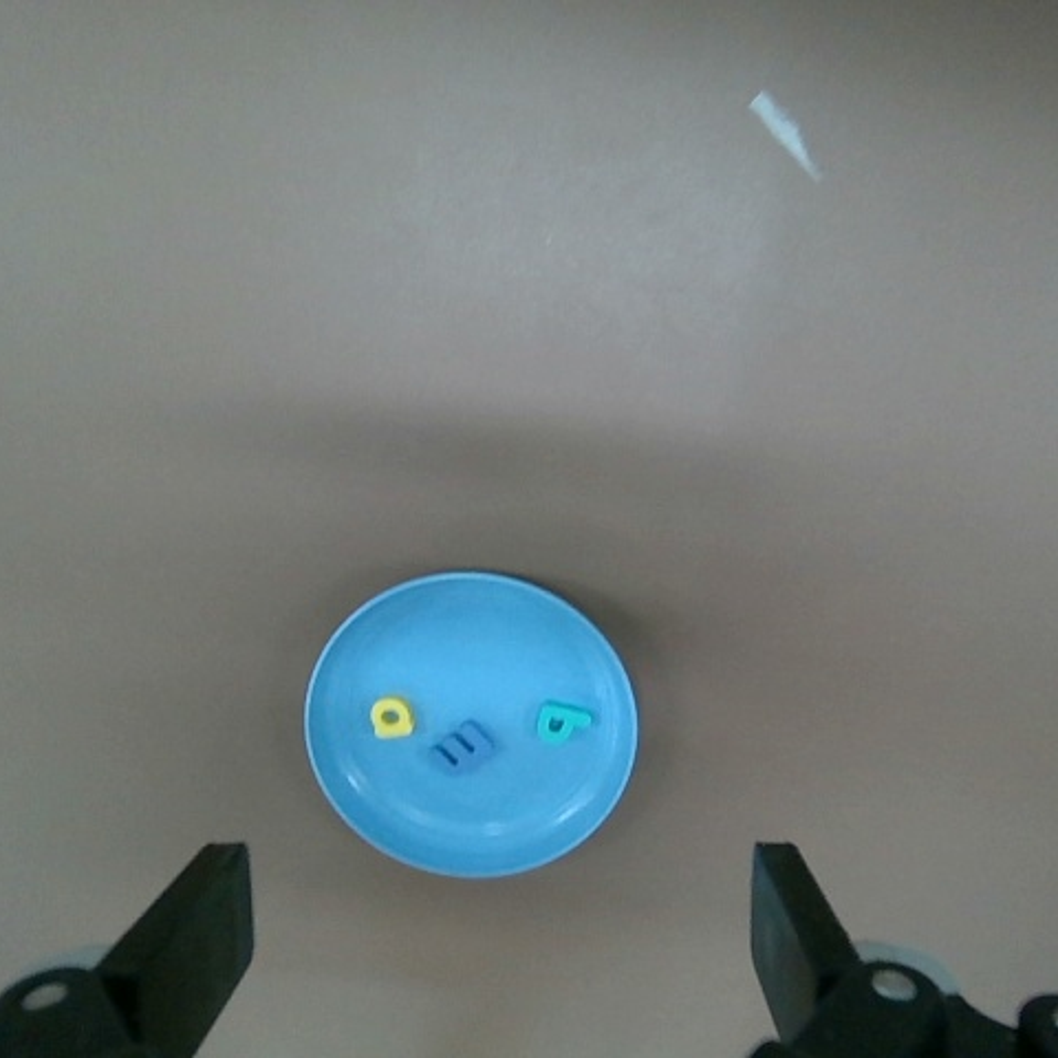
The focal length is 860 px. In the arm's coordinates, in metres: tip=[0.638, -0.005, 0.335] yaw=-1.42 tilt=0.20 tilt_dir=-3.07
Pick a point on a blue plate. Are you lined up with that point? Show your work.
Blue plate: at (470, 706)
Where the gripper would land: (548, 477)
Offset right in the picture ~ -0.051 m
Offset up in the picture ~ -0.142 m
Picture right, in the arm's axes = (cos(yaw), sin(yaw)) = (cos(-1.42), sin(-1.42)) = (0.150, -0.989)
Picture up, in the arm's axes = (-sin(yaw), cos(yaw)) = (0.989, 0.150)
Move = offset right * picture right + offset up * picture up = -0.051 * (0.150, -0.989) + (-0.142) * (0.989, 0.150) = (-0.148, 0.029) m
Target = tip + move = (0.638, -0.005) + (-0.148, 0.029) = (0.490, 0.024) m
Distance to move = sqrt((-0.148)**2 + 0.029**2) = 0.151 m
Lined up (within 0.02 m)? 0.151 >= 0.02, so no
